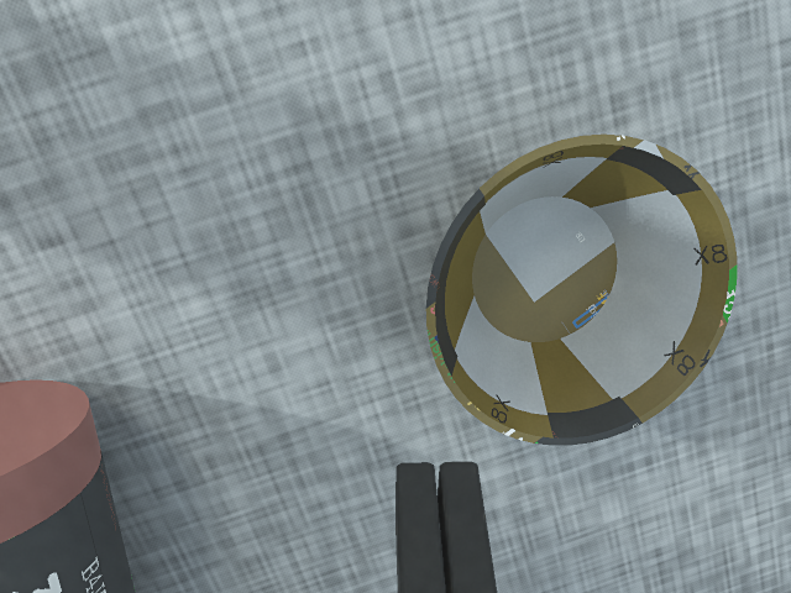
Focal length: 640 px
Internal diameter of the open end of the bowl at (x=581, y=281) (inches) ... 3 inches
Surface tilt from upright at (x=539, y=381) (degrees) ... 31 degrees
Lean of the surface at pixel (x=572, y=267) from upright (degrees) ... 90 degrees
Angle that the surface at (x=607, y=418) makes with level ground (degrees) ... 61 degrees
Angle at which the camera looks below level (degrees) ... 70 degrees
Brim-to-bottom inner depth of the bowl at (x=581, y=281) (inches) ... 1 inch
